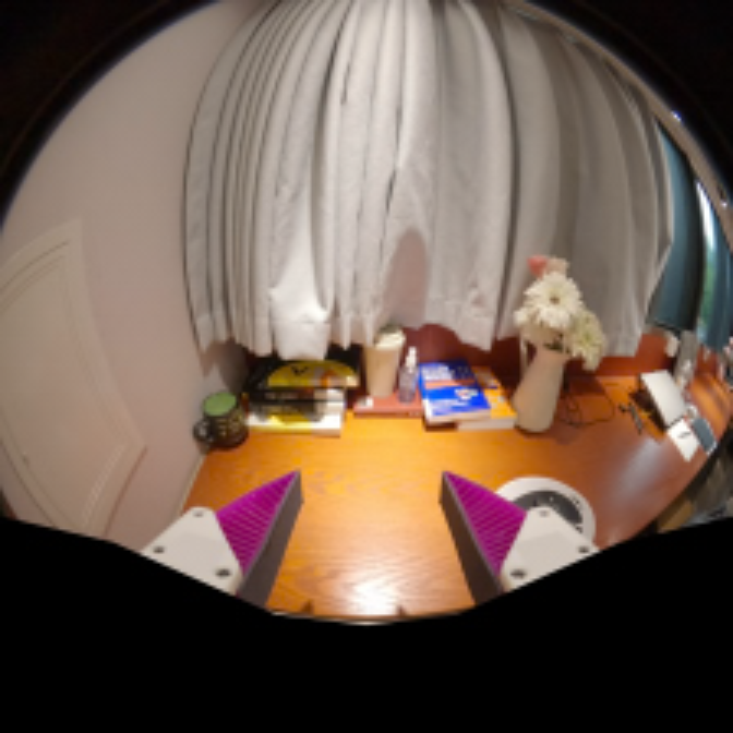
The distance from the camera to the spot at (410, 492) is 0.48 m.
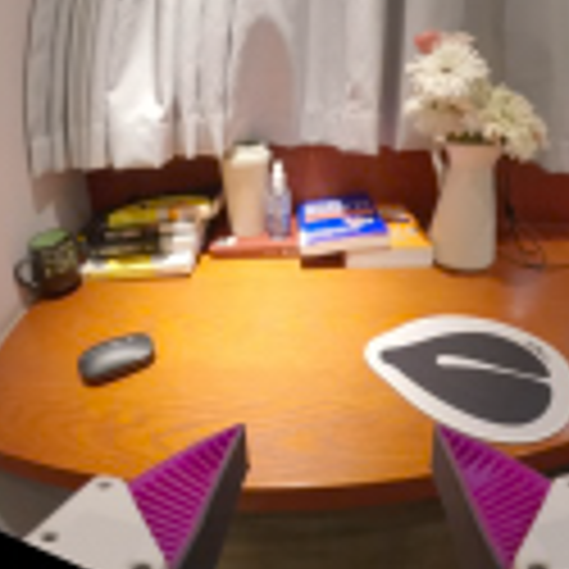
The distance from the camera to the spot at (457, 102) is 0.46 m.
